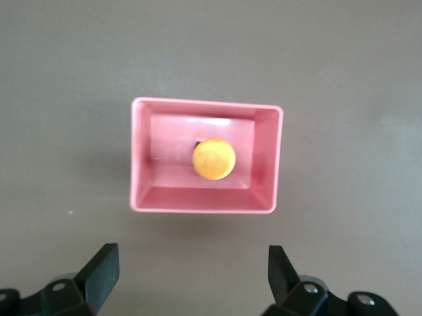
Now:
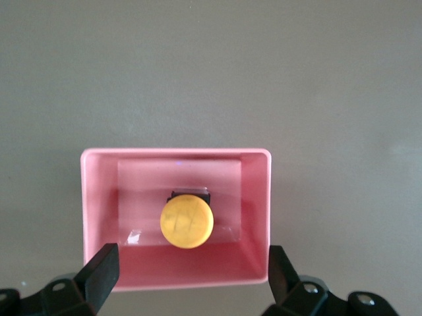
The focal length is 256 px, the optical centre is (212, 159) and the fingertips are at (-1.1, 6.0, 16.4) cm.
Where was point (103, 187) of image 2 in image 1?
[144, 134]
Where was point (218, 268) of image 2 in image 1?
[233, 203]
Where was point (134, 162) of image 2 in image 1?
[166, 116]
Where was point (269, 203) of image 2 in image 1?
[278, 151]
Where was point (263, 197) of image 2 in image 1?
[273, 147]
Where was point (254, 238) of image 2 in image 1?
[263, 183]
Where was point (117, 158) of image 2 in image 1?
[152, 112]
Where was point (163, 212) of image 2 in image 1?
[195, 151]
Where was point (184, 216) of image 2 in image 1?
[212, 154]
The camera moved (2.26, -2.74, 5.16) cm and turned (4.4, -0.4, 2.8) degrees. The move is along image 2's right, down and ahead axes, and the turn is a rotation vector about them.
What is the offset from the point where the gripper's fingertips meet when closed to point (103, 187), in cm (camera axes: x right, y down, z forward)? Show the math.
Match in image 1: (144, 134)
Lens distortion: small
Corrected for the turn = (144, 134) rotated by (-4.4, 0.4, -2.8) degrees = (146, 157)
Disparity in x = 146 - 103 = 43 px
Pixels from centre = 146 - 212 = -66 px
Depth = (focal length * move right - pixels from centre * move ahead) / disparity = (256 * 2.26 - (-66) * 5.16) / 43 = (578.56 - (-340.56)) / 43 = 919.12 / 43 = 21.4 cm
Right of the camera = (x - centre x) * depth / focal length = (103 - 212) * 21.4 / 256 = -9.1 cm
Down from the camera = (y - centre y) * depth / focal length = (187 - 159) * 21.4 / 256 = 2.3 cm
Offset = (right, down, depth) - fingertips = (-9.1, 2.3, 21.4) - (-1.1, 6.0, 16.4) = (-8.0, -3.7, 5.0) cm
Between the fingers? no
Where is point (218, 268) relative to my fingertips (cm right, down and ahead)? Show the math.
Match in image 1: (233, 203)
Lens distortion: small
Corrected for the turn = (233, 203) rotated by (-4.4, 0.4, -2.8) degrees = (238, 222)
Disparity in y = 222 - 268 = -46 px
Pixels from centre = 222 - 159 = 63 px
Depth = (focal length * move down - pixels from centre * move ahead) / disparity = (256 * (-2.74) - 63 * 5.16) / (-46) = (-701.44 - 325.08) / (-46) = -1026.52 / (-46) = 22.3 cm
Right of the camera ≈ 0.5 cm
Down from the camera ≈ 9.7 cm
Offset = (right, down, depth) - fingertips = (0.5, 9.7, 22.3) - (-1.1, 6.0, 16.4) = (1.6, 3.7, 5.9) cm
Between the fingers? no
